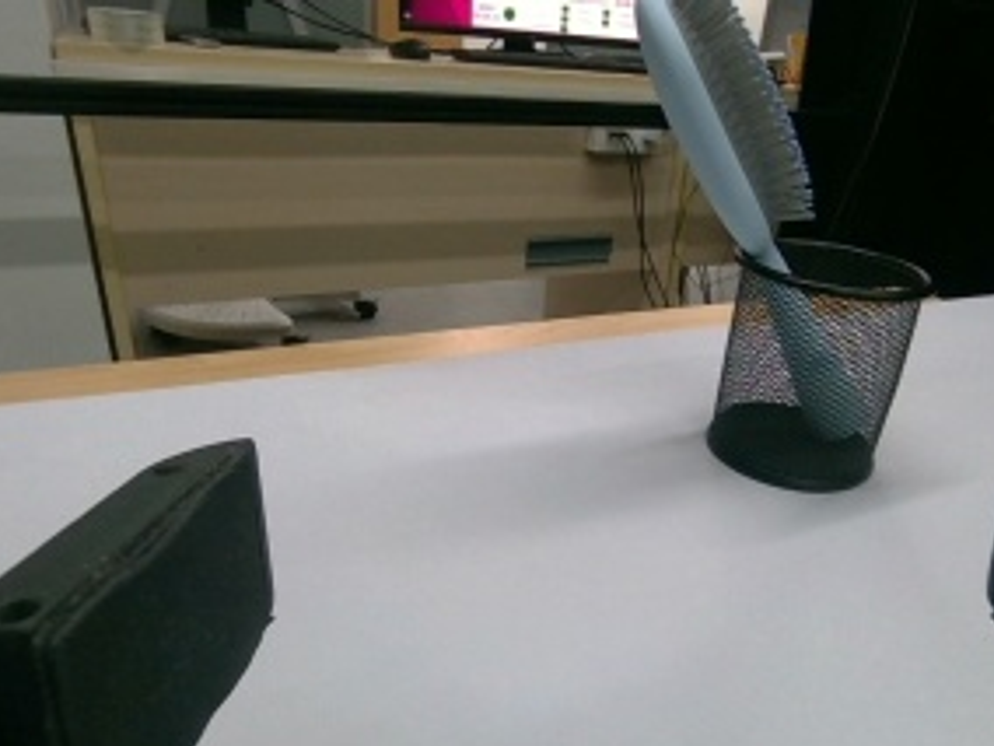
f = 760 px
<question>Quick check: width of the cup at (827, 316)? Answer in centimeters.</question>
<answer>7.8 centimeters</answer>
